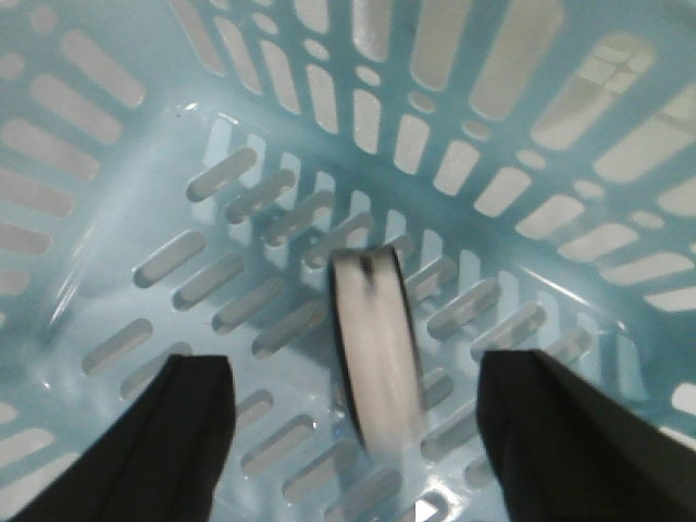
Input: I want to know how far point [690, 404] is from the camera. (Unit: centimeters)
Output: ~20 cm.
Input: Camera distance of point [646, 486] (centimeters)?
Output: ~7 cm.
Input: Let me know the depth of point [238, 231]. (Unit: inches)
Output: ~10 in.
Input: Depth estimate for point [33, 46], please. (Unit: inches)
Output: ~7 in.
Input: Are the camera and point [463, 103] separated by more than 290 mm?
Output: No.
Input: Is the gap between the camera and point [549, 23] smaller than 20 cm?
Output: Yes.
